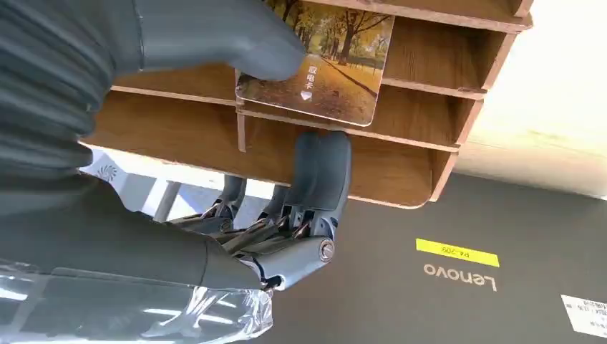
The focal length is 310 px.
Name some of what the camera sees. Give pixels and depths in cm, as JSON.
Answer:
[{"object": "card", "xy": [323, 68], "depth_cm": 12.0}]

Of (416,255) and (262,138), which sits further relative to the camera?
(416,255)

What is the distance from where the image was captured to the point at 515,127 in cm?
28.0

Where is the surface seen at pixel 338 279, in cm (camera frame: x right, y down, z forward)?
(3.0, 8.8, 26.1)

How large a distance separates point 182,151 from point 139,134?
0.029 metres

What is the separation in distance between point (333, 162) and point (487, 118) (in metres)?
0.205

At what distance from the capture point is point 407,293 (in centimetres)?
25.5

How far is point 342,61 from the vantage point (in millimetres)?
120

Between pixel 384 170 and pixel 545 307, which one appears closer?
pixel 384 170

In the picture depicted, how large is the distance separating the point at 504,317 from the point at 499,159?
15.9cm

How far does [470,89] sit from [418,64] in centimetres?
2.3

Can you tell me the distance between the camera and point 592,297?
25.9 centimetres

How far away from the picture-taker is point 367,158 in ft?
0.567

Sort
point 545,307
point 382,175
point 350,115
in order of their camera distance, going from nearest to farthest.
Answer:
point 350,115 → point 382,175 → point 545,307

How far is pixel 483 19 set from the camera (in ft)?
0.336

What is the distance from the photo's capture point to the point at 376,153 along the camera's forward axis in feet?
0.571

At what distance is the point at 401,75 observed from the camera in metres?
0.124

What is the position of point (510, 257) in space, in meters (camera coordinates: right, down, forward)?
(0.190, 0.076, 0.282)
